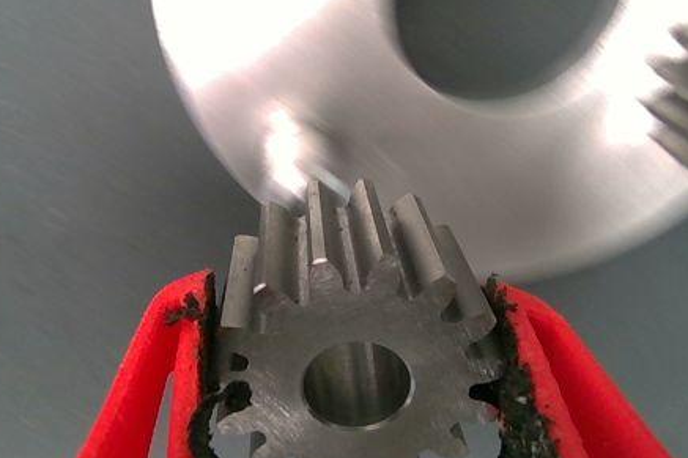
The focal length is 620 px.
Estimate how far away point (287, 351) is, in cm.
8.1
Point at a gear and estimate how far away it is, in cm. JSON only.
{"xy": [358, 318], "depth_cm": 7.9}
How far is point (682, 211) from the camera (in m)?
0.145
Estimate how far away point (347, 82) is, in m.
0.129
